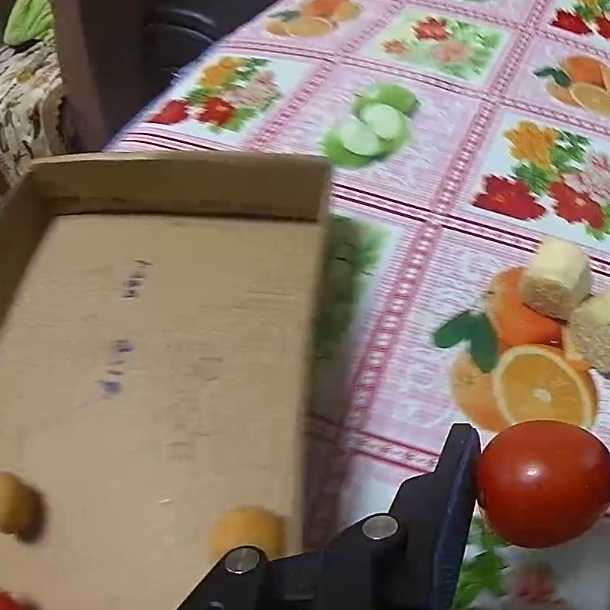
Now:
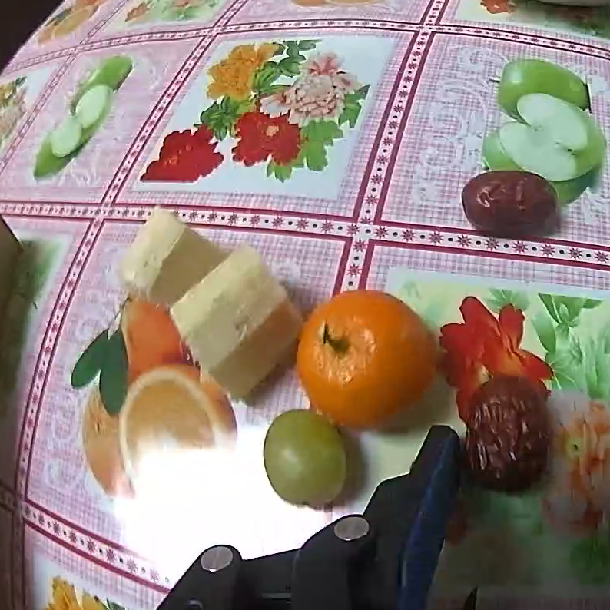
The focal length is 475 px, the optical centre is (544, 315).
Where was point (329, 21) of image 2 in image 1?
[590, 124]
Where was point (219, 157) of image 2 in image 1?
[542, 209]
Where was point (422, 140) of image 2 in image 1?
out of view
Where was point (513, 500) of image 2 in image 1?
out of view
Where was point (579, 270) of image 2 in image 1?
out of view
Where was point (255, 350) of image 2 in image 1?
out of view
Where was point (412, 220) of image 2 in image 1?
out of view
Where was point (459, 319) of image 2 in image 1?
out of view
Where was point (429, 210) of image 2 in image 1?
out of view
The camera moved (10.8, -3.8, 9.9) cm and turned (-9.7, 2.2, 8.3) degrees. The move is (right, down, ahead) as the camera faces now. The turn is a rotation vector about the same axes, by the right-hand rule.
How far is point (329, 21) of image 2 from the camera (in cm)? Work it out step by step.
Match in image 1: (590, 124)
Lens distortion: too large to triangulate
Depth by eye ≈ 19.1 cm
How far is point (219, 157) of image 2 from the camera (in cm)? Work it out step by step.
Match in image 1: (542, 209)
Lens distortion: too large to triangulate
Depth by eye ≈ 14.9 cm
